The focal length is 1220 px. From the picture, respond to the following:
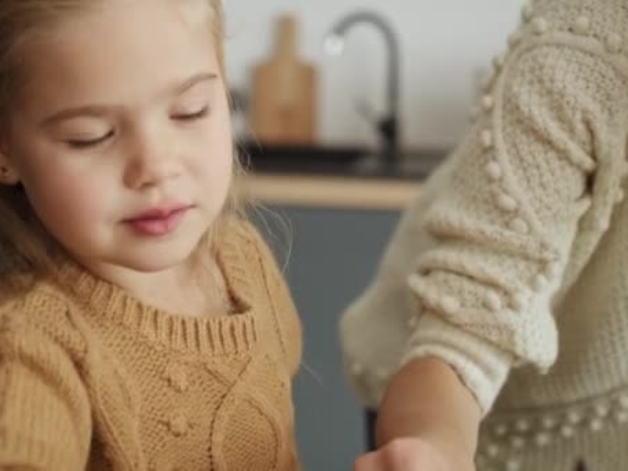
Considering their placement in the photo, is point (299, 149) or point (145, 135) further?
point (299, 149)

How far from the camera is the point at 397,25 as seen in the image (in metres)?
2.87

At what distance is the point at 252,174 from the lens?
95.7 inches

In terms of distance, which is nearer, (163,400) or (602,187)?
(163,400)

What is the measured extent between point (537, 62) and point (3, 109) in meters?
0.41

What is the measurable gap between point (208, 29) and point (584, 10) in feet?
1.05

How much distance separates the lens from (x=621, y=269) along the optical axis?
3.24 ft

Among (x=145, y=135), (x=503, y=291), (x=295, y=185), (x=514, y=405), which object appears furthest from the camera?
(x=295, y=185)

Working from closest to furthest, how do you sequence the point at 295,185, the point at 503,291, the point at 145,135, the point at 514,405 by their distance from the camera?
the point at 145,135
the point at 503,291
the point at 514,405
the point at 295,185

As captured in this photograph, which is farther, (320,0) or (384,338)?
(320,0)

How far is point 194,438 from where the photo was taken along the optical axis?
2.70ft

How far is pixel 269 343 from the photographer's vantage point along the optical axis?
0.92m

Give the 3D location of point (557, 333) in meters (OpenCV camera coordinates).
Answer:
(0.19, 0.08, 0.98)

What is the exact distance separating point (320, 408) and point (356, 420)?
0.26ft

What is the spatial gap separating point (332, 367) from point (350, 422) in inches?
4.7

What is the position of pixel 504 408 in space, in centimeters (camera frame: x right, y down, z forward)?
(17, 15, 109)

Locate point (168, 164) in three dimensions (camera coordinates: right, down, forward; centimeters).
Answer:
(-9, -4, 74)

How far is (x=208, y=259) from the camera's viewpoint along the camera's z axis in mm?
940

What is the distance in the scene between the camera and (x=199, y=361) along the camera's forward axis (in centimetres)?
84

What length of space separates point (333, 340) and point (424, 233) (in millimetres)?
1447

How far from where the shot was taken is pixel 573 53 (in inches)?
36.9

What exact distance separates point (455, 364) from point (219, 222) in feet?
0.71

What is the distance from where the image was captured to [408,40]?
9.43ft
